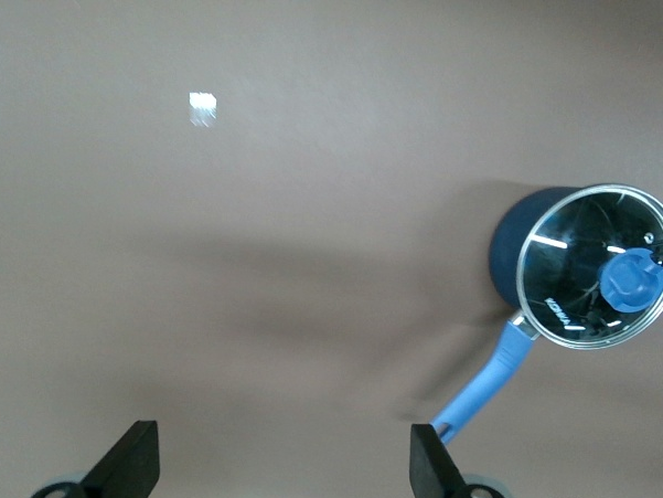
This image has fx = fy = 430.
I need to move sideways to line up with the lid, and the move is 0.282 m to the right.
Centering the tool tip on the handle at (514, 345) calls for a sideways translation of 0.225 m to the right.
Judging by the wrist camera, the tool tip reaches alignment with the lid by moving up.
In the gripper's forward direction, the gap from the tips to the lid measures 0.258 m.
The axial distance from the jaws to the handle at (514, 345) is 0.290 m.
